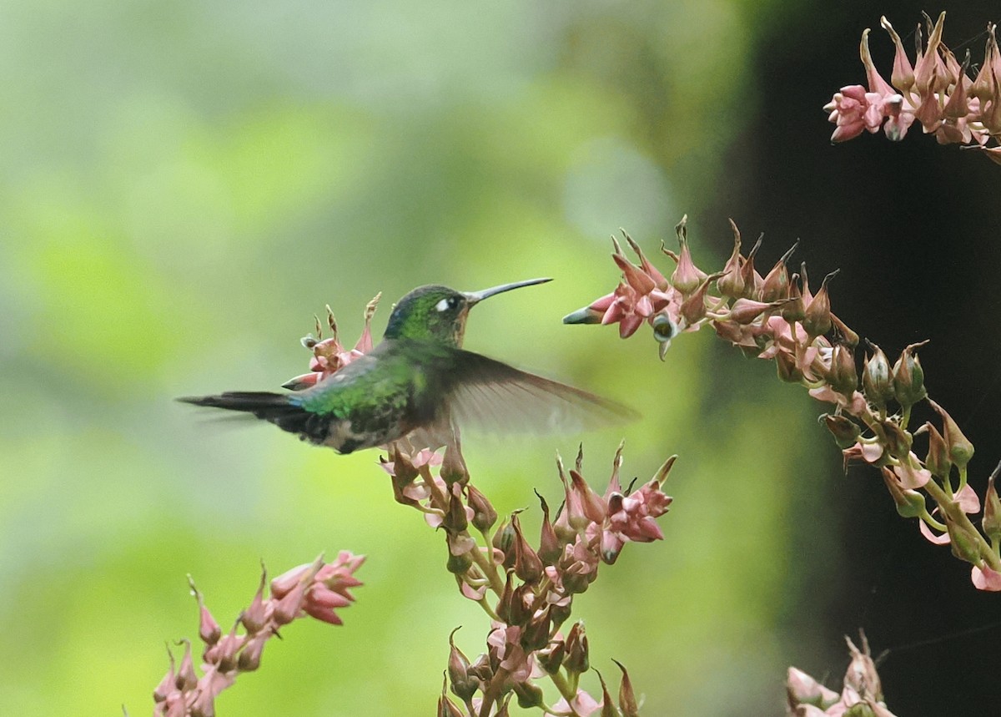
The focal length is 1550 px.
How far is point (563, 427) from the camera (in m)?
0.39
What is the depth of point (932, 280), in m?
0.60
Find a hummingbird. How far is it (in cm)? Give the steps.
Position in the image: (422, 386)
Edges: (178, 399), (631, 411)
Span in pixels = sqrt((631 - 178)^2 + (411 - 399)^2) = 453 px
True span ≈ 12.3 cm
Depth = focal length * true span / span in pixels = 1550 * 12.3 / 453 = 42.1 cm
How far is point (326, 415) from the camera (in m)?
0.43
